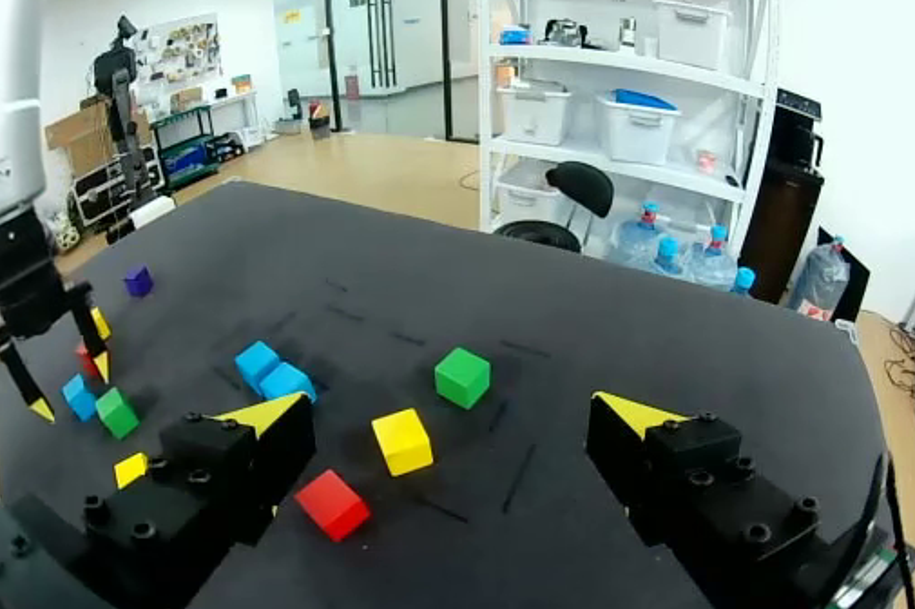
Would a 4 inches gap between the fingers be wide enough for the green cube at (462,372)? Format: JSON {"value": true}
To put the green cube at (462,372) where the blue cube at (258,359) is, should it go right or left in the photo? Format: JSON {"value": "left"}
If the robot picked up the red cube at (327,499) and set it down at the green cube at (462,372), would the object move farther from the camera or closer to the camera? Format: JSON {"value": "farther"}
in the frame, does the yellow cube at (403,439) sit left or right of the blue cube at (258,359)? Format: JSON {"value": "right"}
As seen in the frame, should the red cube at (327,499) be carried up or down to reach the blue cube at (258,359)? Format: JSON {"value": "up"}
Measured from the camera, is the blue cube at (258,359) farther or closer than the red cube at (327,499)? Format: JSON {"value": "farther"}
Vertically in the image, from the red cube at (327,499) to the green cube at (462,372): up or down? Format: JSON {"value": "up"}
